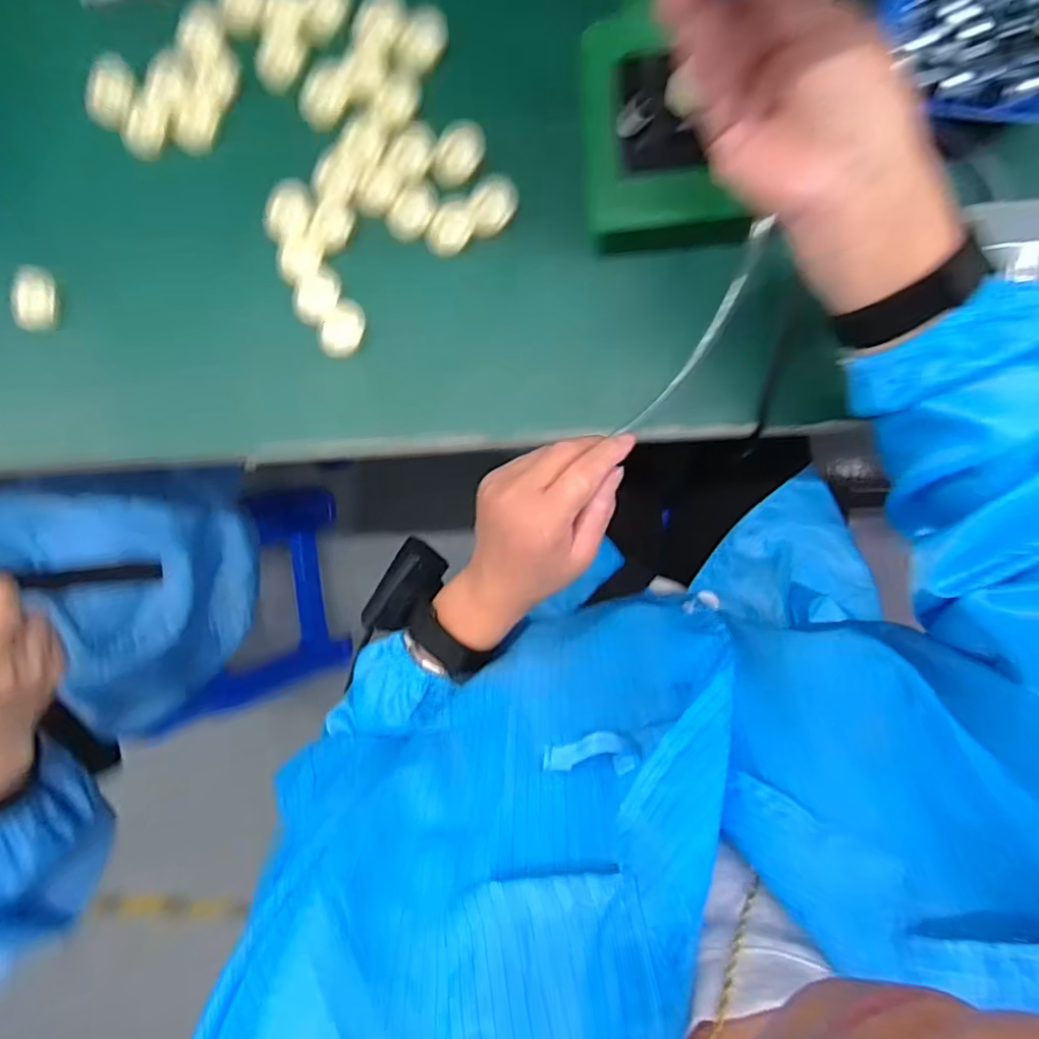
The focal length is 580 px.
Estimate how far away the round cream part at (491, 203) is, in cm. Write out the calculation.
Edge pixels: (492, 175), (492, 237)
True size ≈ 4.3 cm
Size in pixels = 237 - 175 = 62 px
Distance = focal length · true size / size in pixels = 580 · 4.3 / 62 = 40.2 cm
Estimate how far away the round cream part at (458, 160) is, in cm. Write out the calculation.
Edge pixels: (457, 123), (457, 187)
True size ≈ 4.5 cm
Size in pixels = 187 - 123 = 64 px
Distance = focal length · true size / size in pixels = 580 · 4.5 / 64 = 40.8 cm
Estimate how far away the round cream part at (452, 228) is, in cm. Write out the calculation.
Edge pixels: (449, 201), (449, 256)
True size ≈ 3.9 cm
Size in pixels = 256 - 201 = 55 px
Distance = focal length · true size / size in pixels = 580 · 3.9 / 55 = 41.1 cm
